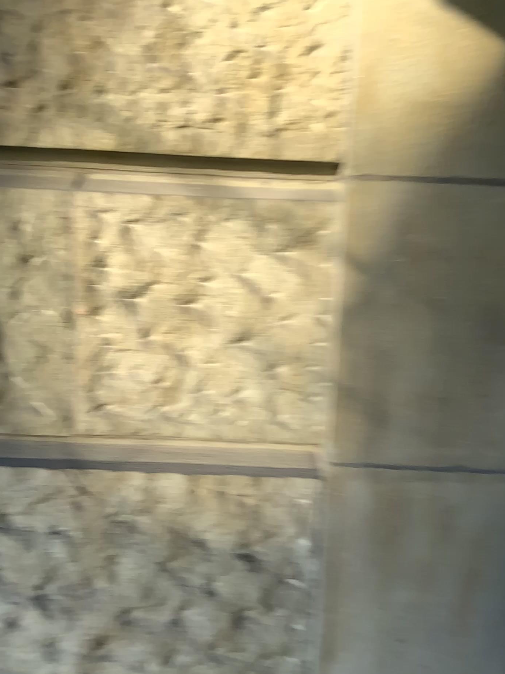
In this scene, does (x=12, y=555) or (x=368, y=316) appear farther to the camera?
(x=12, y=555)

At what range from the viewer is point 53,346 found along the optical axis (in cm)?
105

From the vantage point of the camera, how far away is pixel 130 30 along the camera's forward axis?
37.6 inches

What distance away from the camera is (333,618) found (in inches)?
44.1

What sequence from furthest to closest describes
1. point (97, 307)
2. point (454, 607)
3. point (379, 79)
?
1. point (454, 607)
2. point (97, 307)
3. point (379, 79)

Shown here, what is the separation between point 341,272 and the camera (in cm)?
102

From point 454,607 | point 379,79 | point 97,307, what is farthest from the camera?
point 454,607

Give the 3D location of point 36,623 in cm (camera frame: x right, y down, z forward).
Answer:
(-43, 57, 116)

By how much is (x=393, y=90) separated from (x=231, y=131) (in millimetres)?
274

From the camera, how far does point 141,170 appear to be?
3.44ft

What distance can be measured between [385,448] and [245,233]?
1.50 ft

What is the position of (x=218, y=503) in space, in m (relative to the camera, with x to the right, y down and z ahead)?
(-0.07, 0.31, 1.11)

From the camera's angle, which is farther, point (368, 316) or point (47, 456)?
point (47, 456)

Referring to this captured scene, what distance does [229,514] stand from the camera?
1.11 metres

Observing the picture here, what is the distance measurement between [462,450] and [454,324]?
9.1 inches

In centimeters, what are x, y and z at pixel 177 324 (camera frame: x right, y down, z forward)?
(-14, -2, 105)

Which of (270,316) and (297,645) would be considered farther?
(297,645)

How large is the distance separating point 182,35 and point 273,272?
0.42 metres

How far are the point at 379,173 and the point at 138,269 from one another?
45 centimetres

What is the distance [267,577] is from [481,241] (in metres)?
0.74

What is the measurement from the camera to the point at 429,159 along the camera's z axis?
959 millimetres

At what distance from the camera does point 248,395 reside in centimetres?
107

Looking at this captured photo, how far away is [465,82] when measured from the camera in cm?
94
